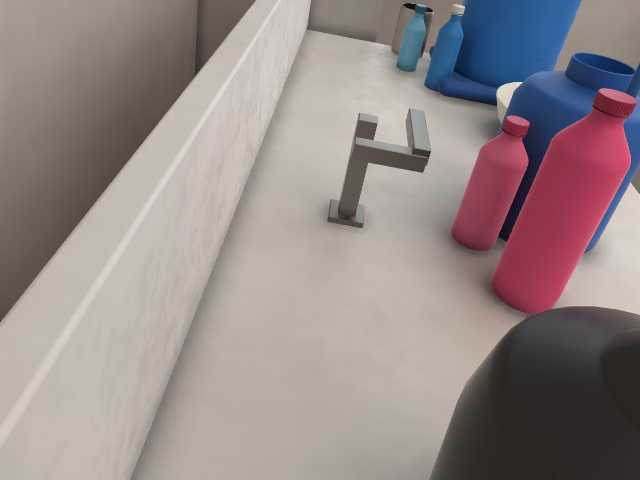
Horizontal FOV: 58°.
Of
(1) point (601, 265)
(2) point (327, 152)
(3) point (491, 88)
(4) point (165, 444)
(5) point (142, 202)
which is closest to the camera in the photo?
(5) point (142, 202)

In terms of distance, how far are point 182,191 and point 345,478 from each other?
1.067 feet

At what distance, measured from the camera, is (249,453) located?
578mm

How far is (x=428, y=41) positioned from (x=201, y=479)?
2311mm

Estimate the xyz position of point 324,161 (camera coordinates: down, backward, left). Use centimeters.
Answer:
(-15.4, -112.5, -0.9)

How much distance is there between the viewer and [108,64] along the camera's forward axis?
124.4 cm

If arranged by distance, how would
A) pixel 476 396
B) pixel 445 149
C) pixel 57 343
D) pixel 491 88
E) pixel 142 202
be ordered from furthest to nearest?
pixel 491 88 → pixel 445 149 → pixel 142 202 → pixel 476 396 → pixel 57 343

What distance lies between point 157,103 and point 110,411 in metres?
1.367

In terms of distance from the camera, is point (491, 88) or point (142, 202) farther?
point (491, 88)

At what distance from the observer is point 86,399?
1.201ft

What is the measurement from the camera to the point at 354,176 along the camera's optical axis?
36.02 inches

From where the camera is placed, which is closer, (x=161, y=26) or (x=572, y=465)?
(x=572, y=465)

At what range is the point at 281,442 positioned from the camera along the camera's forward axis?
1.951 ft

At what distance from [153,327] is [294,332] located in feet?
0.816

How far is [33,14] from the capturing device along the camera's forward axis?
909mm

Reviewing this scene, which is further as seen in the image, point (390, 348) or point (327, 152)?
point (327, 152)

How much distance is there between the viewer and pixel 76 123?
113.9cm

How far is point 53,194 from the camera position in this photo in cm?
109.6

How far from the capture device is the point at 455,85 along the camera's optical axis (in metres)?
1.527

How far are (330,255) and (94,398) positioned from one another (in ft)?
1.728

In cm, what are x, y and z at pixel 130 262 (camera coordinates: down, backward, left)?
(1.6, -40.6, 13.5)

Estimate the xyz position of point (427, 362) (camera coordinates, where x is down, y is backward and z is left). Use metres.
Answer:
(0.155, -0.724, -0.136)

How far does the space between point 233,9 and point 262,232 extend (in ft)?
4.138
